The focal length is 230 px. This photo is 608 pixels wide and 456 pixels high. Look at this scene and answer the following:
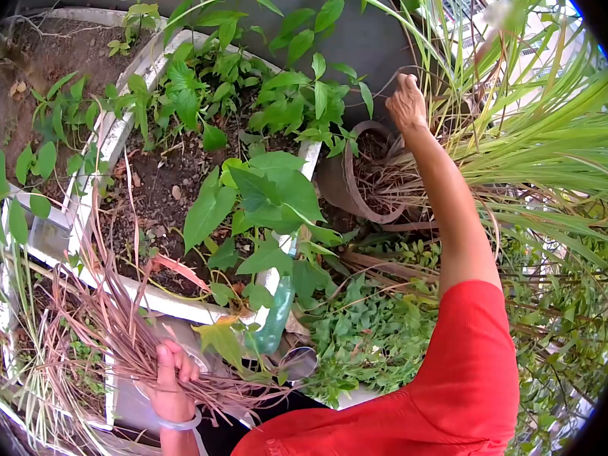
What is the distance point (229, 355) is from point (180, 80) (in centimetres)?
38.8

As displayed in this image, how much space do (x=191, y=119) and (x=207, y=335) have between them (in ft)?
1.053

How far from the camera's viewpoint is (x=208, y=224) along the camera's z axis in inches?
11.16

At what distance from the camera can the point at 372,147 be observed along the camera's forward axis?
59.9 centimetres

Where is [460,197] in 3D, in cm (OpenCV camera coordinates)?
(19.4, -3.6, 23.9)

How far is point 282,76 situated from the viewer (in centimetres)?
27.6

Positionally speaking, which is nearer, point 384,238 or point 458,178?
point 458,178

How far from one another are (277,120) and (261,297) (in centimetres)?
28.7

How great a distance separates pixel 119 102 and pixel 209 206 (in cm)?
26.7

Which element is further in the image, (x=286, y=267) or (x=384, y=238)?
(x=384, y=238)

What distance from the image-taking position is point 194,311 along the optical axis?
37.9cm

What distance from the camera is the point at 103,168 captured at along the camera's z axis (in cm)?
27.2

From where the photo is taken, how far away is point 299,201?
0.865 feet

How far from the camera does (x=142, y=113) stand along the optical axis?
11.60 inches

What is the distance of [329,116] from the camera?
1.330ft

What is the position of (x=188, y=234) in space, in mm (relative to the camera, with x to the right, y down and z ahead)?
(-152, 9, 281)

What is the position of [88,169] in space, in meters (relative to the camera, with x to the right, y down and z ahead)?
(-0.390, -0.106, 0.278)

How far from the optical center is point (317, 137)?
43.9cm

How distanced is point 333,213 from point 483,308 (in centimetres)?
66.5

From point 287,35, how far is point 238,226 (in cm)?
34.7
